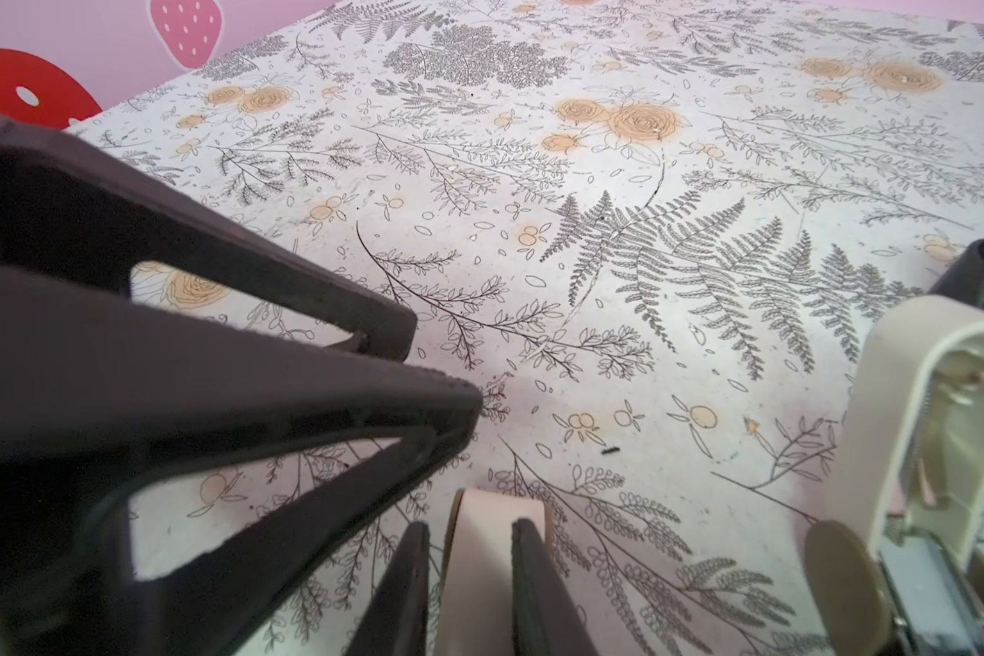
gripper translation to the small stapler at (911, 599) - Right by 10.3 centimetres, down by 1.5 centimetres, back by 0.3 centimetres.
